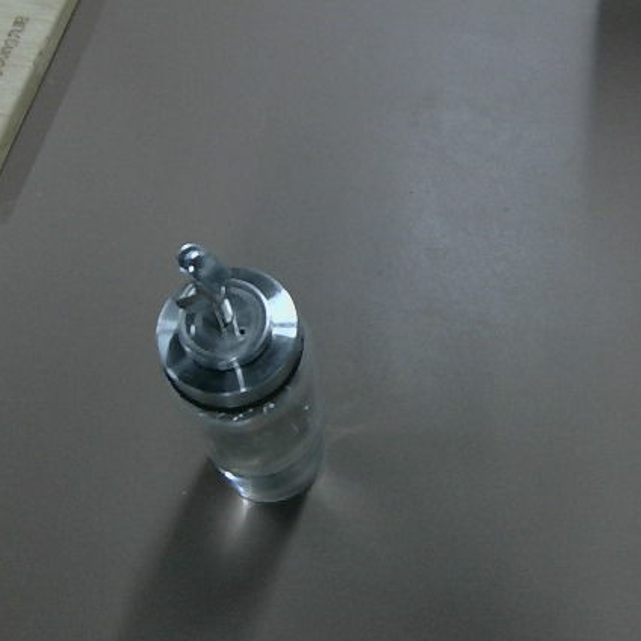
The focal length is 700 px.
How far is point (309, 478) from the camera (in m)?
0.38
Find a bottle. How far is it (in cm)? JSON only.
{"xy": [230, 334], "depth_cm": 27.0}
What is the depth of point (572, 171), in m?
0.49
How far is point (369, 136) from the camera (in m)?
0.49
